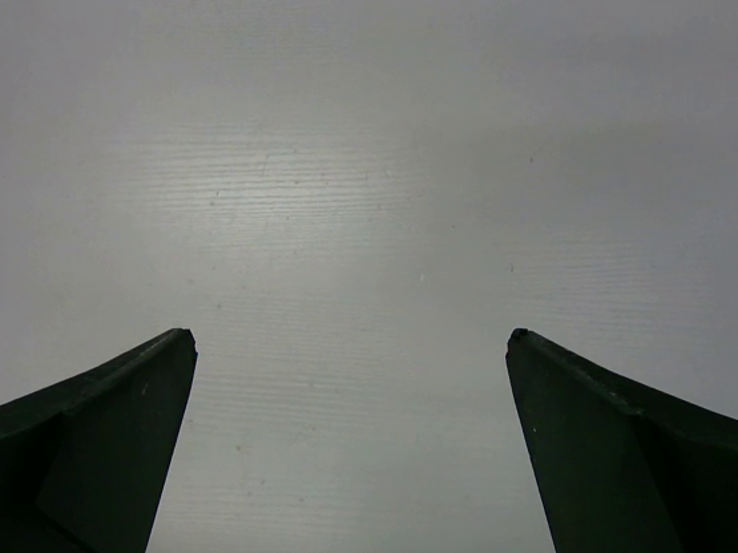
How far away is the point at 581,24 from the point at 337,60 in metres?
0.154

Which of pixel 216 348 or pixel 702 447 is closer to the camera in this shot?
pixel 702 447

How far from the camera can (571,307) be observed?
12.09 inches

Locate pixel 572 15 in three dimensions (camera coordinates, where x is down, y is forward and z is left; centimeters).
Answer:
(-16.3, 32.7, -12.7)

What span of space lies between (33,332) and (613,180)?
0.383m

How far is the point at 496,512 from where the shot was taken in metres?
0.299

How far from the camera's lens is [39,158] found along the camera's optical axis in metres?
0.356

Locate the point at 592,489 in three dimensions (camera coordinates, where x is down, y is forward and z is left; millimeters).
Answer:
(39, 98, -41)

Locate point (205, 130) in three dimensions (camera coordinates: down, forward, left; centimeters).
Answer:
(-9.7, 34.4, 11.0)

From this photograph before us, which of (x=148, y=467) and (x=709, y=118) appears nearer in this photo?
(x=148, y=467)

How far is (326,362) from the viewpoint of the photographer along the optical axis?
0.319 m

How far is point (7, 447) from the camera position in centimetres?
6.9

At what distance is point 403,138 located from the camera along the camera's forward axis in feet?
1.080

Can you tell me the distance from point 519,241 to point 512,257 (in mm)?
10

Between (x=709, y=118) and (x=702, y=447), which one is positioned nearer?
(x=702, y=447)

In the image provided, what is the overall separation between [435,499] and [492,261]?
0.142 m

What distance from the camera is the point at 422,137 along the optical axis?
0.328m

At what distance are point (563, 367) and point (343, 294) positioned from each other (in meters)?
0.218

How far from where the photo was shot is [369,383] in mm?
315

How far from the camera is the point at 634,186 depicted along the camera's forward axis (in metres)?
0.311

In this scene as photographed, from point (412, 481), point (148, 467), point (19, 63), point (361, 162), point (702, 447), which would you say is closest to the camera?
point (702, 447)

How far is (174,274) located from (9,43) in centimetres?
22.3

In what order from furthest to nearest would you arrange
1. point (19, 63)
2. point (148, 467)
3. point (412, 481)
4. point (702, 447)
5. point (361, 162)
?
point (19, 63) → point (361, 162) → point (412, 481) → point (148, 467) → point (702, 447)
